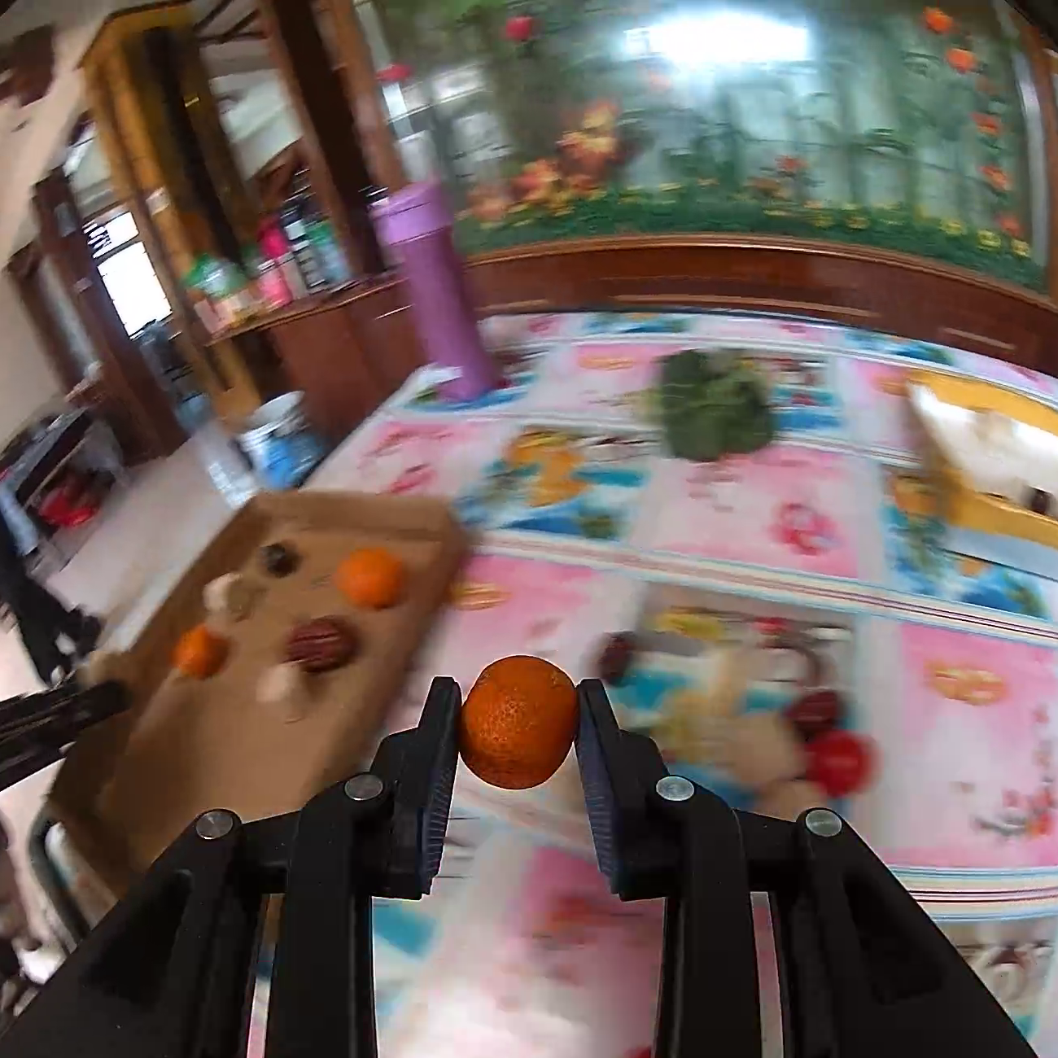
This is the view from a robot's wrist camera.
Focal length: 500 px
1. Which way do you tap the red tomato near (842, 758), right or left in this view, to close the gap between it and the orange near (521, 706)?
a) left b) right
a
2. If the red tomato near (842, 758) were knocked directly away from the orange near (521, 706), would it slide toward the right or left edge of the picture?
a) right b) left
a
